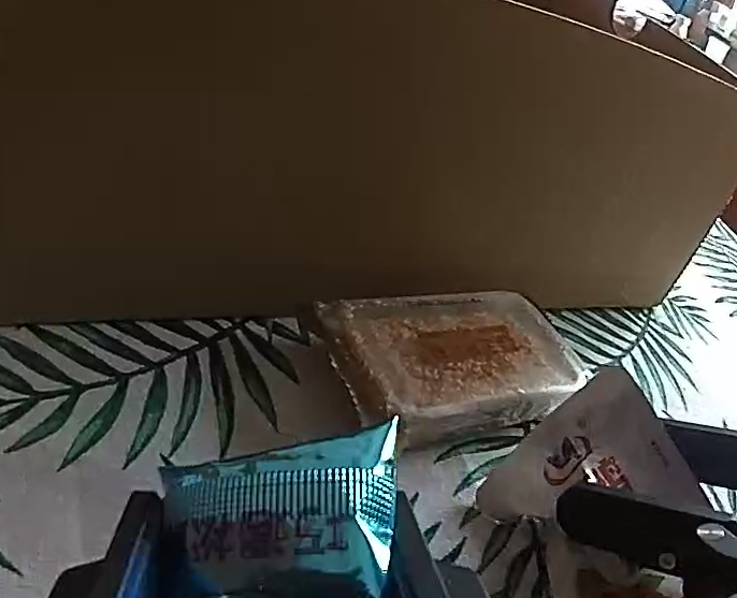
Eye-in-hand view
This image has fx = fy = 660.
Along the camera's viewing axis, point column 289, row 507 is 10.0 cm out.
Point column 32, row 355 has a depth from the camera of 17.6 cm.
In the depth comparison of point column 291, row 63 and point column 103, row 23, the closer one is point column 103, row 23.
